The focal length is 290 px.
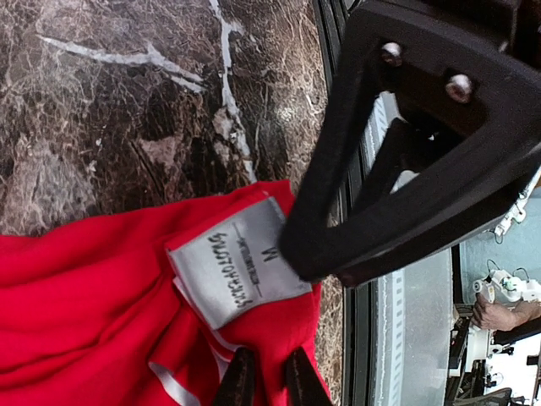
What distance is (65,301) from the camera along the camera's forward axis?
6.3cm

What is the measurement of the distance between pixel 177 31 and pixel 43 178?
0.086 meters

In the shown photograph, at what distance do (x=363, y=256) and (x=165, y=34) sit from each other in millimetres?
116

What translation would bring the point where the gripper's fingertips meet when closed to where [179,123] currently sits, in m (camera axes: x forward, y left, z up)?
(0.014, 0.035, 0.085)

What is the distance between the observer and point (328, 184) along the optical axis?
0.076 m

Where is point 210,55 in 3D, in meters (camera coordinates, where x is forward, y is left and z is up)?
(0.124, 0.025, 0.070)

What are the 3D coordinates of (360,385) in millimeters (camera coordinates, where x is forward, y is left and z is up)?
(180, -73, -136)

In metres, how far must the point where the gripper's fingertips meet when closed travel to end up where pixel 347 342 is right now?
0.103

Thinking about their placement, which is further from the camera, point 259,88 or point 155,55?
point 259,88

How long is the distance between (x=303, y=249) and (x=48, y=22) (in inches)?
4.55

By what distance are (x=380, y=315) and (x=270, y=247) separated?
6.94 inches

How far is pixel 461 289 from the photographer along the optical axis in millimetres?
727

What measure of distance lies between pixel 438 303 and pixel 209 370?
1.467ft

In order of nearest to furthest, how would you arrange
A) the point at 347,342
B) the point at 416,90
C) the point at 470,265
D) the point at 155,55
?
the point at 416,90, the point at 155,55, the point at 347,342, the point at 470,265

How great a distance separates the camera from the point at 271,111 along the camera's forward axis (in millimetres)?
151

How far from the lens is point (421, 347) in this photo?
0.301 m

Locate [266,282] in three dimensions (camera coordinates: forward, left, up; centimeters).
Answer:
(8.6, -0.1, -2.4)

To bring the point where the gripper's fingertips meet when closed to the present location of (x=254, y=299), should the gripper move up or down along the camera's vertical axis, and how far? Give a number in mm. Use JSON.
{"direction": "up", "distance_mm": 25}

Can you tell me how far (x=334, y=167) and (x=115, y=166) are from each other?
6.8cm

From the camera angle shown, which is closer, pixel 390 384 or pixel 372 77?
pixel 372 77

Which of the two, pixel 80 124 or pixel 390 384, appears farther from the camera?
pixel 390 384

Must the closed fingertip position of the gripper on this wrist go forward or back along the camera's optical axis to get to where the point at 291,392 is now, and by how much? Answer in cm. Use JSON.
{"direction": "back", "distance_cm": 2.6}

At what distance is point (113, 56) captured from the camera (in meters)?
0.088

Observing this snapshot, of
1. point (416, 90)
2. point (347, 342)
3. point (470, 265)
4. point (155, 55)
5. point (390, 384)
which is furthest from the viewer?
point (470, 265)

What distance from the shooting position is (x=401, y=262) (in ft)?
0.324

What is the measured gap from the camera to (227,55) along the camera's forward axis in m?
0.133

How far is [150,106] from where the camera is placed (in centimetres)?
9.8
